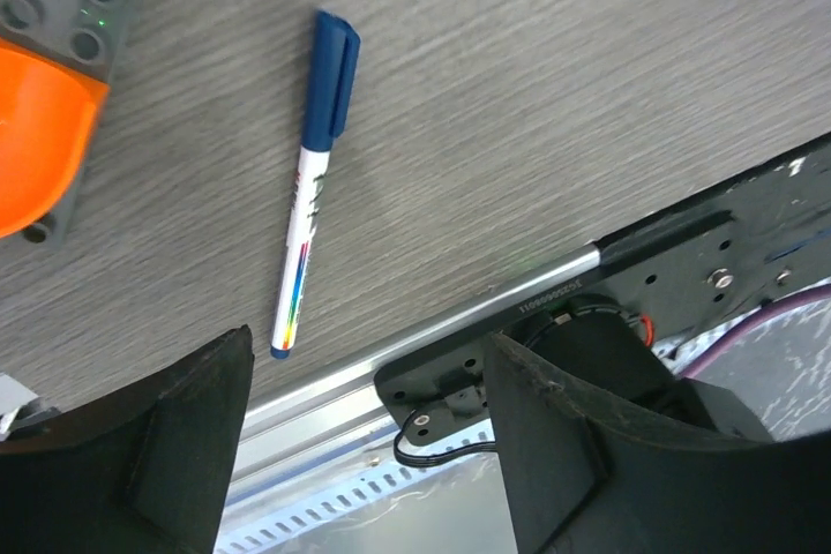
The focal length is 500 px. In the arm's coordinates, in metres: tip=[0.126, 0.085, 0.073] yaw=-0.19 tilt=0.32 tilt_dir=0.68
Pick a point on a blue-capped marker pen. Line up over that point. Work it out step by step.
Blue-capped marker pen: at (307, 208)
Where the gripper would land: (334, 228)
Offset right in the picture ~ -0.010 m
Offset up in the picture ~ 0.016 m
Picture right, in the arm's axes = (cos(yaw), sin(yaw)) = (cos(-0.19), sin(-0.19)) = (0.982, -0.189)
Picture up, in the arm's axes = (-sin(yaw), cos(yaw)) = (0.189, 0.982)
Move = offset right * picture right + offset up * picture up = -0.010 * (0.982, -0.189) + 0.016 * (0.189, 0.982) = (-0.007, 0.018) m
New position = tip + move = (0.126, 0.085) + (-0.007, 0.018) = (0.119, 0.103) m
Distance to move = sqrt((-0.007)**2 + 0.018**2) = 0.019 m
Lined up already (within 0.02 m)? 0.019 < 0.02, so yes
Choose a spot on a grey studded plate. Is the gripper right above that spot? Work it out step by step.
Grey studded plate: at (88, 28)
Where the gripper would land: (334, 228)
Offset right in the picture ~ -0.066 m
Offset up in the picture ~ 0.078 m
Picture right, in the arm's axes = (cos(yaw), sin(yaw)) = (cos(-0.19), sin(-0.19)) = (0.982, -0.189)
Picture up, in the arm's axes = (-sin(yaw), cos(yaw)) = (0.189, 0.982)
Move = offset right * picture right + offset up * picture up = -0.066 * (0.982, -0.189) + 0.078 * (0.189, 0.982) = (-0.050, 0.089) m
New position = tip + move = (0.126, 0.085) + (-0.050, 0.089) = (0.076, 0.174) m
Distance to move = sqrt((-0.050)**2 + 0.089**2) = 0.102 m
Lined up (within 0.02 m)? 0.102 >= 0.02, so no
